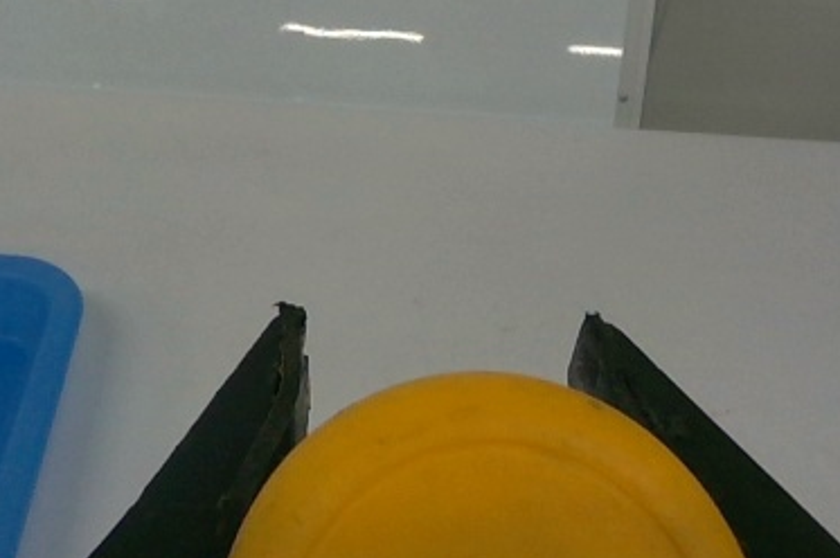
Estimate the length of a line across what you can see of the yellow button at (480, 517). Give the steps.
Actual size ≈ 3.5 cm
Edges: (248, 517), (719, 517)
Size in pixels = 719 - 248 = 471 px
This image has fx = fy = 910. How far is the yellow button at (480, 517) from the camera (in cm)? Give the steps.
Distance = focal length · actual size / size in pixels = 910 · 3.5 / 471 = 6.8 cm
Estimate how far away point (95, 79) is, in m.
0.596
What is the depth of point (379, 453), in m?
0.066
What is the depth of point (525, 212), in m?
0.527
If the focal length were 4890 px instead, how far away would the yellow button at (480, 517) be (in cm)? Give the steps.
Distance = focal length · actual size / size in pixels = 4890 · 3.5 / 471 = 36.3 cm
